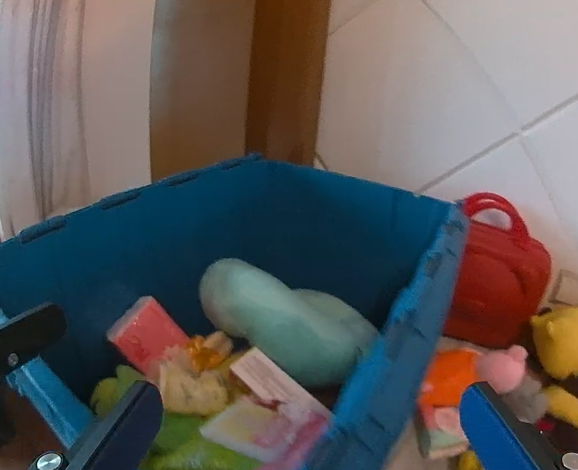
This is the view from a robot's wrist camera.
[request] From this vantage point, how far off is the spot at pixel (521, 392)? In centimetres, please.
[reply] 40.8
[request] Could you estimate how far the spot at pixel (159, 55) is from the camera? In centimetres, please.
[reply] 76.3
[request] Please report the distance between the lens and the spot at pixel (184, 111). In centimetres, please.
[reply] 78.1
[request] How far away does the spot at pixel (17, 210) sit from the point where this was shot? In centimetres, please.
[reply] 96.3
[request] Depth-wise, which is further back, the spot at pixel (138, 98) or the spot at pixel (333, 116)?
[reply] spot at pixel (138, 98)
[request] What's the distance from my viewpoint to the spot at pixel (336, 323)? In centimetres, please.
[reply] 40.3
